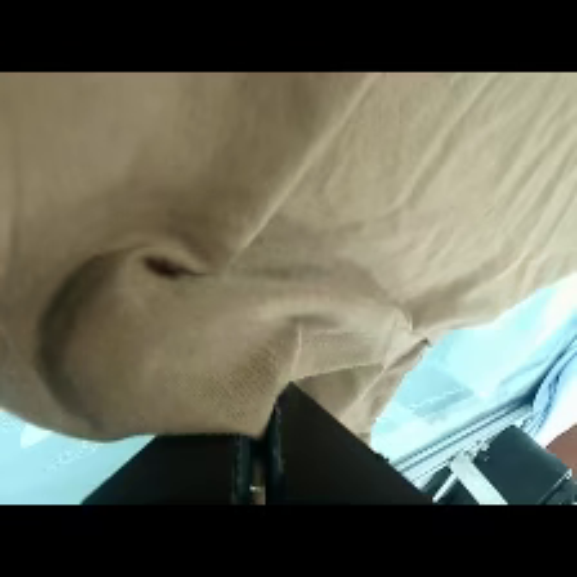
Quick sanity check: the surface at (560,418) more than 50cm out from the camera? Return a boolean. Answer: True
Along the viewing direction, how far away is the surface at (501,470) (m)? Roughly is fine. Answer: About 0.61m
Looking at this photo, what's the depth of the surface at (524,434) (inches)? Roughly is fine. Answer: About 26in
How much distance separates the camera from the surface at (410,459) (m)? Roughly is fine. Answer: About 0.49m
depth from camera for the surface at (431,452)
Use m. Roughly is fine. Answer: About 0.53m
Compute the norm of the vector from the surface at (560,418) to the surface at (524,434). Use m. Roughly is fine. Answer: About 0.15m
